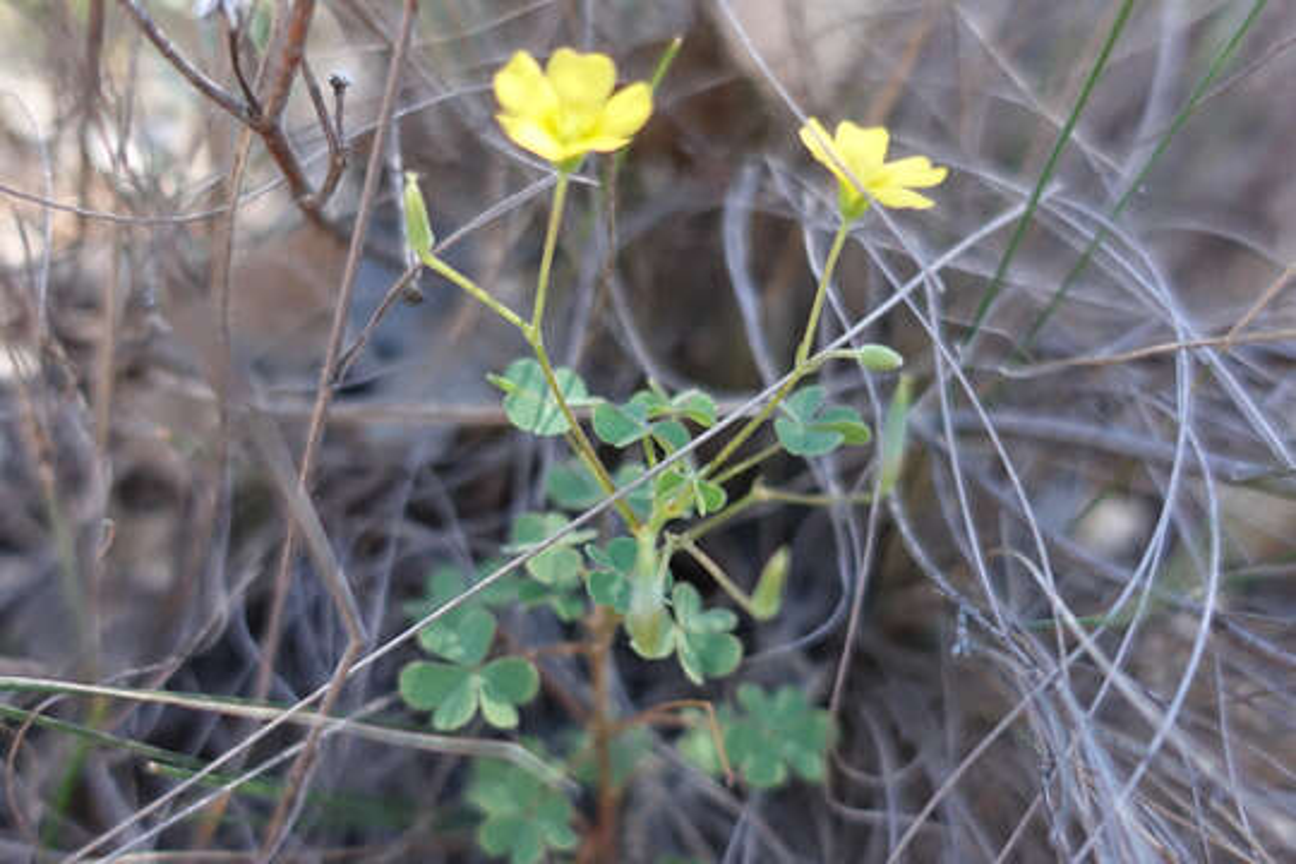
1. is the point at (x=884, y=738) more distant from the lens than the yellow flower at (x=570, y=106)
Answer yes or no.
yes
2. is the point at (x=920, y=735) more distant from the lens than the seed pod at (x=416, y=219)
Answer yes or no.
yes
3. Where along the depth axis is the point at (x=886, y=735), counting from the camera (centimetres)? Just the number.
15
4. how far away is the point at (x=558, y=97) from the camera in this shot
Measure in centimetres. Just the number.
10
